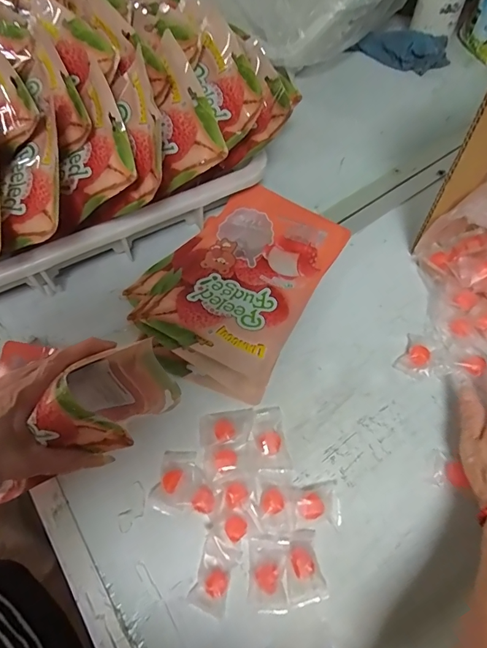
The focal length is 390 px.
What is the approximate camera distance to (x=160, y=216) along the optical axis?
0.448 metres

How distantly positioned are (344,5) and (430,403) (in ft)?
2.014

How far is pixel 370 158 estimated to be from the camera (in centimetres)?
58.4

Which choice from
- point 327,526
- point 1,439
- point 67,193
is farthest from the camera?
point 67,193

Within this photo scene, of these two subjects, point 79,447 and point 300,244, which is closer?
point 79,447

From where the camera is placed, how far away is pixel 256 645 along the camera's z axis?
31.8cm

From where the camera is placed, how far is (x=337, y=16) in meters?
0.605

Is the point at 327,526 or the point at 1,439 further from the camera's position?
the point at 327,526

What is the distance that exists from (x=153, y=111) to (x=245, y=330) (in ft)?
0.785

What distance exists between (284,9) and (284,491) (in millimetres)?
715

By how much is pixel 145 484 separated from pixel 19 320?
10.09 inches

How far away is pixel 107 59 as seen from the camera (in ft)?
1.373

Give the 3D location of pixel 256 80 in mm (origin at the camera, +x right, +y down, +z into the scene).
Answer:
(13, -247, 387)

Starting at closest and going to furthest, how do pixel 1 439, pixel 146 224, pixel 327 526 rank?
pixel 1 439 < pixel 327 526 < pixel 146 224

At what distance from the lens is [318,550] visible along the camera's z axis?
0.346 metres

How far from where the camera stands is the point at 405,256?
1.592 feet

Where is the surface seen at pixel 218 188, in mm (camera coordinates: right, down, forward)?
(-30, -165, 466)

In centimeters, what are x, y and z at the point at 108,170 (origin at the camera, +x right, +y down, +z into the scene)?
(-13.2, -15.2, 37.9)

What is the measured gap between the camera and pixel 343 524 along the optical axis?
1.164 ft

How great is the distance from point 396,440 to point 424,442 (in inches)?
1.05

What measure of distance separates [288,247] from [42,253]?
0.281 meters

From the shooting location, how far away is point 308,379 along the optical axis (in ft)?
1.371

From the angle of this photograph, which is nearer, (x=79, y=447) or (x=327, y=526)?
(x=79, y=447)
